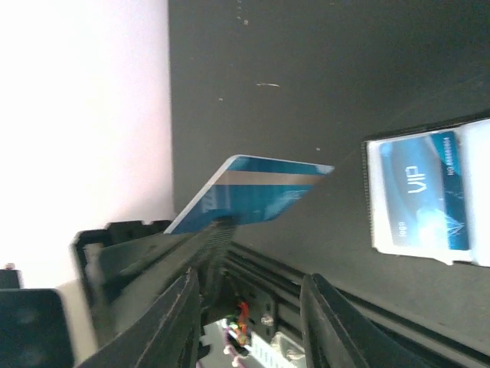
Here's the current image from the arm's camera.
Lengthwise, the blue credit card at [423, 180] comes in at around 84 mm.
Looking through the camera, the blue credit card at [423, 180] is about 225 mm away.
